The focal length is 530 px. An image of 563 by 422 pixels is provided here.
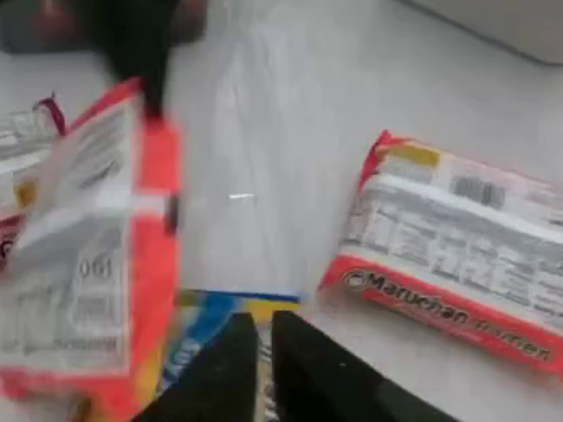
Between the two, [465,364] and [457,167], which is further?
[457,167]

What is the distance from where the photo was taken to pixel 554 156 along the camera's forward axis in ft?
1.261

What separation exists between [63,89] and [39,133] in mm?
84

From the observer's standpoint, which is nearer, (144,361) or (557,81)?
(144,361)

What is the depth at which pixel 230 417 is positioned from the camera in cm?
6.1

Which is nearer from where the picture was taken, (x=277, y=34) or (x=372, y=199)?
(x=372, y=199)

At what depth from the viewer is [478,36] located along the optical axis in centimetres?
46.7

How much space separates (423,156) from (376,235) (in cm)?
6.7

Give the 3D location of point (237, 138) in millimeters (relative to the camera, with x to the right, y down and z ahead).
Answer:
(-33, -51, 370)

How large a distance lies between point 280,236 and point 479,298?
11.3 centimetres

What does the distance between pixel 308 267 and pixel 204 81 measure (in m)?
0.180

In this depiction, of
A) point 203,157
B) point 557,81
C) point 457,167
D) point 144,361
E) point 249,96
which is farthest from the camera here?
point 557,81

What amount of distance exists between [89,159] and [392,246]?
16.6 centimetres

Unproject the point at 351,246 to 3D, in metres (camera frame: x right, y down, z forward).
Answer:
(0.036, 0.019, 0.282)

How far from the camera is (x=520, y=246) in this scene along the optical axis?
0.965ft

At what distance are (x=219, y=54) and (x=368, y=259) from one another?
23.4 centimetres

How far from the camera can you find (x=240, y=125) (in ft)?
1.241

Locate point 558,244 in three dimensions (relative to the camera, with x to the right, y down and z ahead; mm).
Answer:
(145, 19, 297)

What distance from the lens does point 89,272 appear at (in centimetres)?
16.7

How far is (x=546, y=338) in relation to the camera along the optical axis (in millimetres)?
267

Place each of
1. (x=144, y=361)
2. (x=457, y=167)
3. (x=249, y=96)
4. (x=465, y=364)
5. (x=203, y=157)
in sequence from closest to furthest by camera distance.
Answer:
(x=144, y=361) < (x=465, y=364) < (x=457, y=167) < (x=203, y=157) < (x=249, y=96)

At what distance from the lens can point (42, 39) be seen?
0.400 meters

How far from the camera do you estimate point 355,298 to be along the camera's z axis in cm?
29.8
